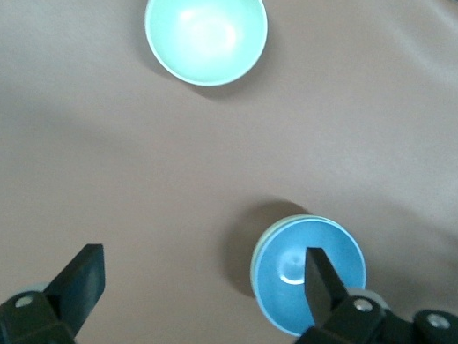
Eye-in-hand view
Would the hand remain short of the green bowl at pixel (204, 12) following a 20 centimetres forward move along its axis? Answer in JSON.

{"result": true}

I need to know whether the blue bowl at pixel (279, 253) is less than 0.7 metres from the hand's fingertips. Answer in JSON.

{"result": true}

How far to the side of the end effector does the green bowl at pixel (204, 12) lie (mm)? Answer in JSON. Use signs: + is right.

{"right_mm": -17}

